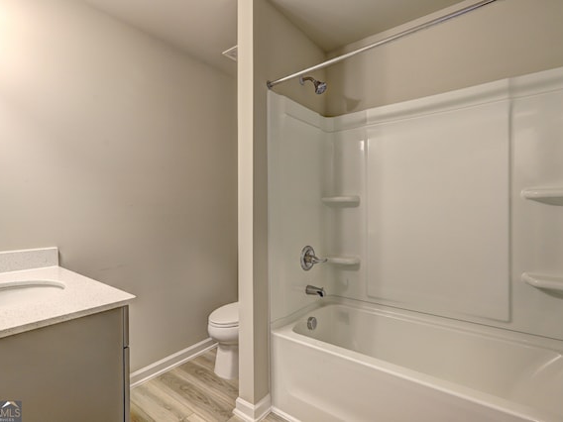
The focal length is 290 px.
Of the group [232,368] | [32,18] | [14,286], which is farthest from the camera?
[232,368]

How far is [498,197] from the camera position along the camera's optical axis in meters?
1.61

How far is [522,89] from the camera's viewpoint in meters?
1.56

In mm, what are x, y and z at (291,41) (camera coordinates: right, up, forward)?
(67, 1131, 1925)

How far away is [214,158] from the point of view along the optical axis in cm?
251

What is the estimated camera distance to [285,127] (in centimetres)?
181

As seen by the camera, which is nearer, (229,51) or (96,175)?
(96,175)

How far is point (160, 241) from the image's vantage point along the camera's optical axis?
2.12 meters

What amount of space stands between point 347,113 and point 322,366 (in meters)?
1.72

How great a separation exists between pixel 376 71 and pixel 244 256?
1596 millimetres

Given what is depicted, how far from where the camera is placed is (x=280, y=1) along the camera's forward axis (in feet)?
5.66

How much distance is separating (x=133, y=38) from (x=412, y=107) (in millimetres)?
1930

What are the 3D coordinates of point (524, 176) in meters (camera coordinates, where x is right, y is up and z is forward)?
(1.29, 0.18, 1.56)

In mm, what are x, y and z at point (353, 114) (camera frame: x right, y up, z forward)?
(513, 693, 2086)

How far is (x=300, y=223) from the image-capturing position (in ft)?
6.38

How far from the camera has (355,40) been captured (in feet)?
7.06

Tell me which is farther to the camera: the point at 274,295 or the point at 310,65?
the point at 310,65

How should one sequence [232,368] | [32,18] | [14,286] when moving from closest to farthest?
[14,286]
[32,18]
[232,368]

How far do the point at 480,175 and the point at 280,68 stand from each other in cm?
133

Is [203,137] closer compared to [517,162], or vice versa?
[517,162]

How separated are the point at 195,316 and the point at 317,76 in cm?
212

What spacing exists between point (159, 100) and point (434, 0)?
6.22 ft

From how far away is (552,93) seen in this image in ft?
4.90
